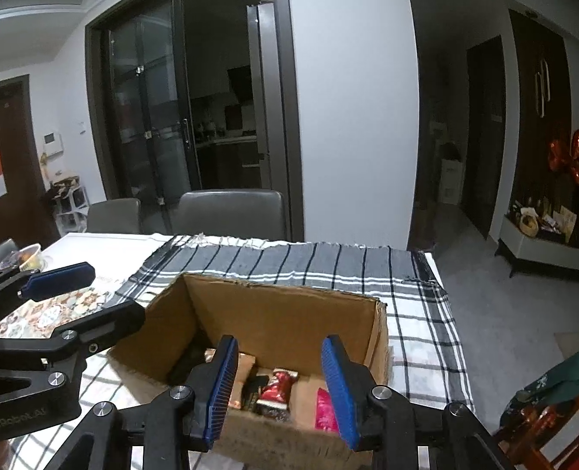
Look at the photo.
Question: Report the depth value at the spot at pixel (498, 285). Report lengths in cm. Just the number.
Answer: 153.0

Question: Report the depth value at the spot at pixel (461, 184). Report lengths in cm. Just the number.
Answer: 284.7

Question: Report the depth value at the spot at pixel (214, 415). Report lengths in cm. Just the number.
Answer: 6.5

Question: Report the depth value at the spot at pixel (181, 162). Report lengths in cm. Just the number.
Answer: 164.4

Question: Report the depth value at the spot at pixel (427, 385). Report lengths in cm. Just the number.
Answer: 28.7

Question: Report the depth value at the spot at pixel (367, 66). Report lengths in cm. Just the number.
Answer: 105.3

